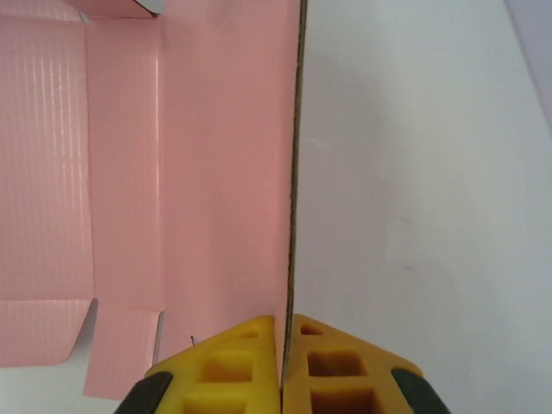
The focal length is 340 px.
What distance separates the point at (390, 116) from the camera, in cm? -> 30.0
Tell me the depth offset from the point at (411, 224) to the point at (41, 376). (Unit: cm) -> -10.1
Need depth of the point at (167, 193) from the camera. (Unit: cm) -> 15.6
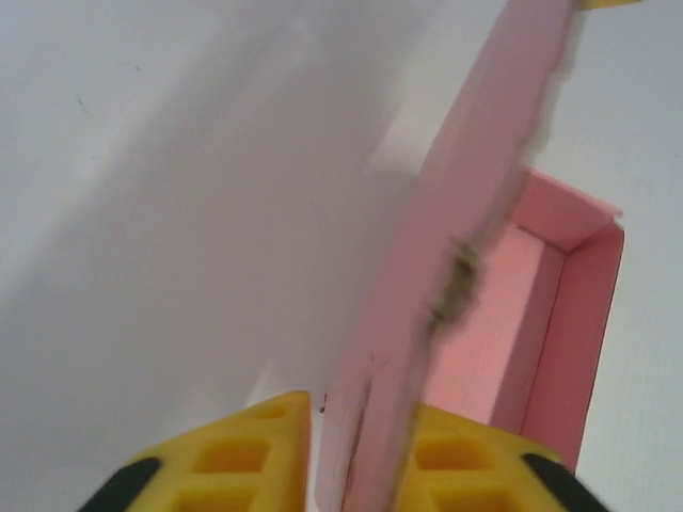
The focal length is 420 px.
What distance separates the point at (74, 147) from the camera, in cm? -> 22.9
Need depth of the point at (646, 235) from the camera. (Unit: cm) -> 26.5
